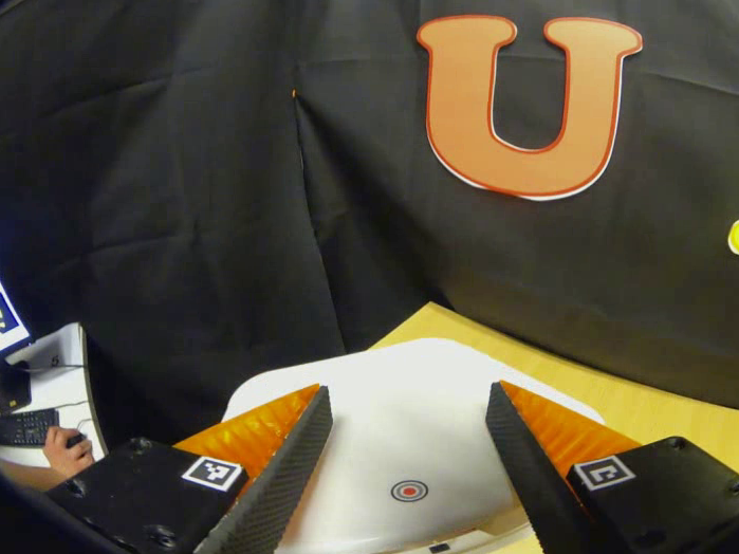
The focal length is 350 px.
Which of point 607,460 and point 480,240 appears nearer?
point 607,460

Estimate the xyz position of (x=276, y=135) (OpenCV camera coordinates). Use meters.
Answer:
(-0.186, -0.298, 0.576)

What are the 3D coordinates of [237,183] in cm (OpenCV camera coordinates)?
(-26.1, -19.8, 59.7)

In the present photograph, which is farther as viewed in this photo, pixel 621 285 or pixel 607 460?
pixel 621 285

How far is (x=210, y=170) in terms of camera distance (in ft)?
1.861

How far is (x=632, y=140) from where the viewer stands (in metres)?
0.249

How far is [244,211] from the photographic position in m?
0.629

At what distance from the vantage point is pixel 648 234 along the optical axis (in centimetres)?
28.3

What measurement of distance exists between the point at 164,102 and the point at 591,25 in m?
0.681

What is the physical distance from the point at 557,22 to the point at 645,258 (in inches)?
13.33

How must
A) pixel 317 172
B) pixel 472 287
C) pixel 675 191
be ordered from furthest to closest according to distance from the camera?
pixel 317 172 → pixel 472 287 → pixel 675 191

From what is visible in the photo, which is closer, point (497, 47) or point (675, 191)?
point (675, 191)

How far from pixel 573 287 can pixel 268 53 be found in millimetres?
685

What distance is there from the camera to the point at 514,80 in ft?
1.010

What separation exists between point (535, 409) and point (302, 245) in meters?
0.619

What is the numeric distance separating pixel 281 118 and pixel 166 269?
1.367ft

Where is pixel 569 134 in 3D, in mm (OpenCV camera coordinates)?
(219, -180, 297)

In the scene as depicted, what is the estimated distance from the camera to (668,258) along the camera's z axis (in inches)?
10.84

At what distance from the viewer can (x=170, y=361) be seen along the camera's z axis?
72.3 centimetres

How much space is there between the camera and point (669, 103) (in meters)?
0.197

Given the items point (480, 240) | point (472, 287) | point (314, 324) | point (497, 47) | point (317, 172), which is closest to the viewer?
point (497, 47)

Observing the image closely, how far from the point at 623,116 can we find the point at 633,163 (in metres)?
0.060

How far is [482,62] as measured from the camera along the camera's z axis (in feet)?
1.054
